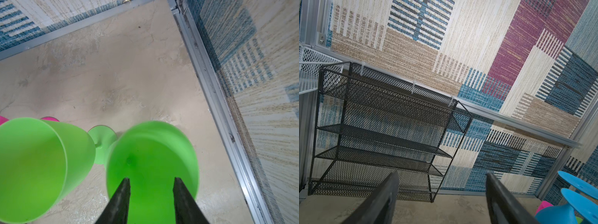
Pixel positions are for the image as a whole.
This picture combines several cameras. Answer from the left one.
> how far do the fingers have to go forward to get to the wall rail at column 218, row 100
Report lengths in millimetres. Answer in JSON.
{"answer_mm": 242}
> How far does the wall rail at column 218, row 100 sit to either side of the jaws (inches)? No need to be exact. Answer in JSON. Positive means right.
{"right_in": 7}
